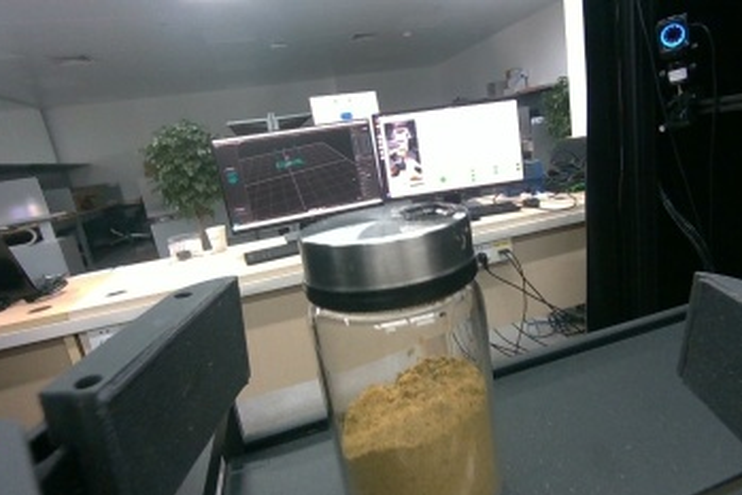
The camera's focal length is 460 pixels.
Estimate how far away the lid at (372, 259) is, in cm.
14.2
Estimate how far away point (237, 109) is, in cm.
534.3
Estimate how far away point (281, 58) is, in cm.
484.5
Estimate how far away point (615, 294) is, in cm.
142.7
